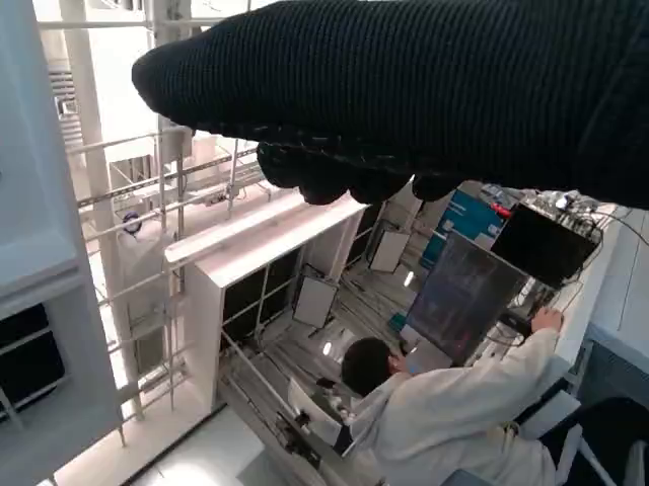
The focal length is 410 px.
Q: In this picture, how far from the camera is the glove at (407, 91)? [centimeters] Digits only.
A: 6.0
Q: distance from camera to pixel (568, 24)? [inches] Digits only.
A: 2.0
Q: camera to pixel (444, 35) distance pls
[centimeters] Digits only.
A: 5.7
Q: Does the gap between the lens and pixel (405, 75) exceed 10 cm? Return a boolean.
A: false
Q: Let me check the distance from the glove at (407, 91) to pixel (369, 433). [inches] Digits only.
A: 46.8
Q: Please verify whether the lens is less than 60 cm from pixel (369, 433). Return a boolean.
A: false
